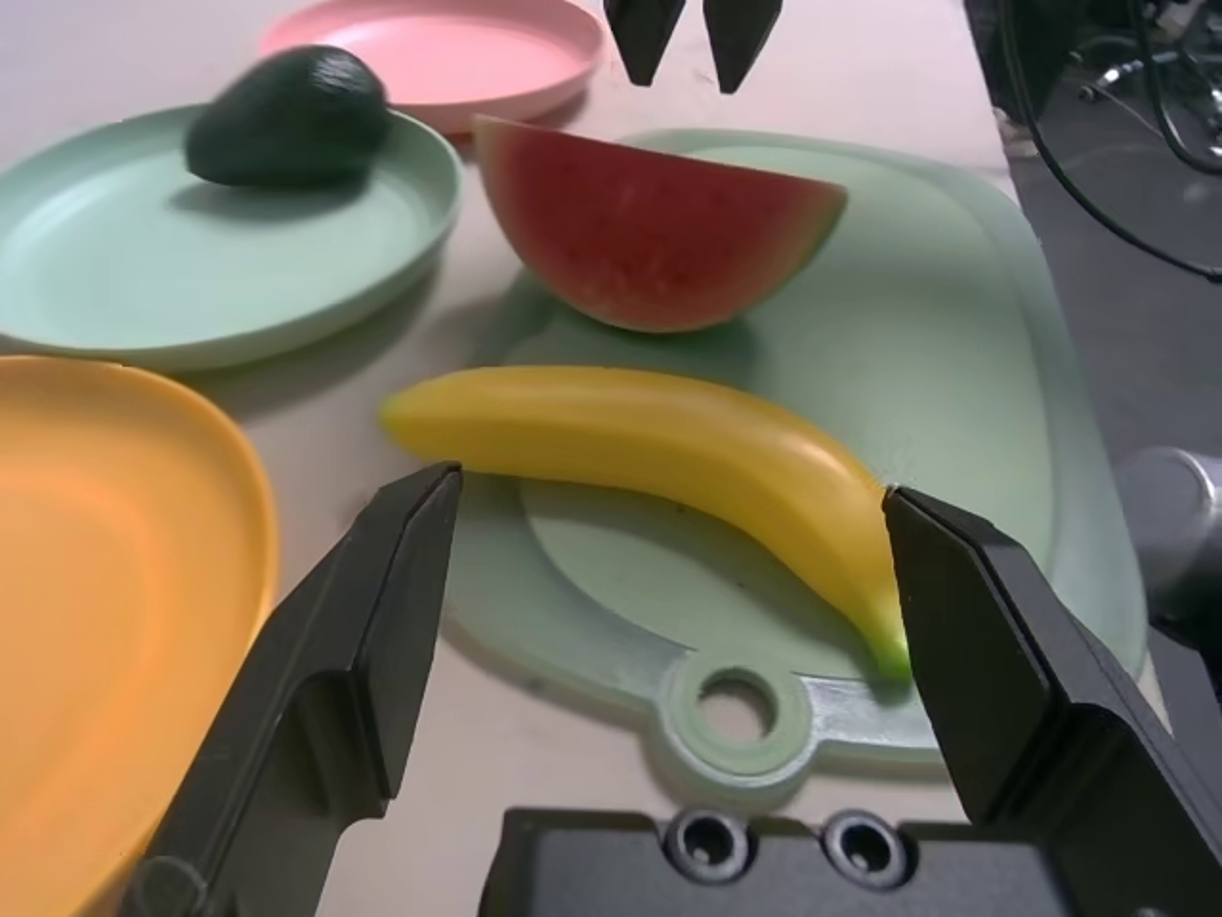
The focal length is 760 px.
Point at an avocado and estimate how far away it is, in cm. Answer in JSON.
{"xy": [287, 121], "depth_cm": 32.4}
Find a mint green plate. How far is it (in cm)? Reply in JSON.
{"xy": [117, 266], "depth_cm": 31.0}
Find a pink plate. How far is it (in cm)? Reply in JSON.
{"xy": [449, 48], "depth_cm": 48.0}
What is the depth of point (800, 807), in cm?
17.4
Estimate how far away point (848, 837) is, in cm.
6.1
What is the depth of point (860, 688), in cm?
18.8
